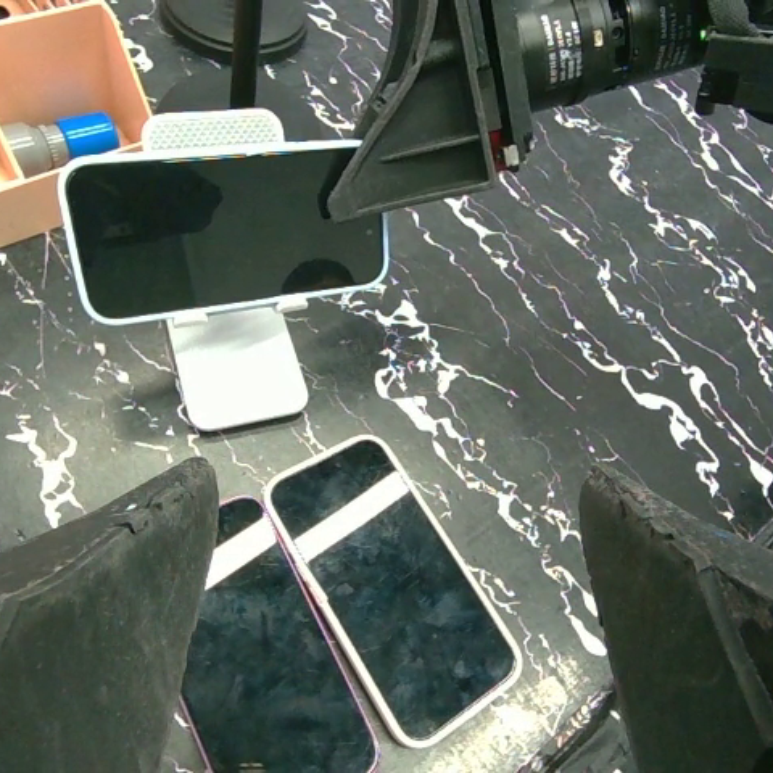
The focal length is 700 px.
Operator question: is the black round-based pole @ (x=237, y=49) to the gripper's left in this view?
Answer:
Yes.
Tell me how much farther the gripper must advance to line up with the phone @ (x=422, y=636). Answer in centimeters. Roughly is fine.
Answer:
Approx. 5 centimeters.
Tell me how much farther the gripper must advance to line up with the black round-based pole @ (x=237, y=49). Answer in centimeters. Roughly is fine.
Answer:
Estimated 34 centimeters.
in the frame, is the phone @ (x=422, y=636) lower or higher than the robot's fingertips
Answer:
In the frame, the phone @ (x=422, y=636) appears lower than the robot's fingertips.
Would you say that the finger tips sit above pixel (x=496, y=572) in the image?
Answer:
Yes.
